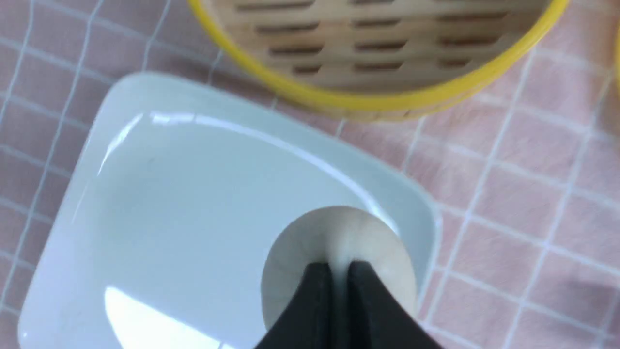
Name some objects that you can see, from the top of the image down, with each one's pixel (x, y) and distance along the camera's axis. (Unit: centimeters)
yellow rimmed basket: [357, 60], 27.6 cm
yellow object: [416, 103], 22.7 cm
white rectangular tray: [179, 193], 31.4 cm

